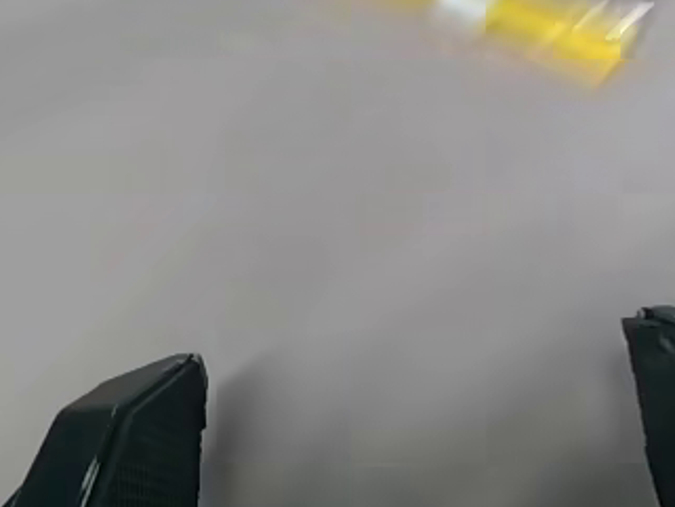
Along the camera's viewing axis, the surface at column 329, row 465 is 10.5 centimeters out.
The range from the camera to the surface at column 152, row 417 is 8.1 centimeters.
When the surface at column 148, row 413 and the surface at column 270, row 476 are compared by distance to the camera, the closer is the surface at column 148, row 413.
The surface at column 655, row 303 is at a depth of 10.9 centimeters.
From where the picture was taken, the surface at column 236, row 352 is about 11.6 centimeters away.
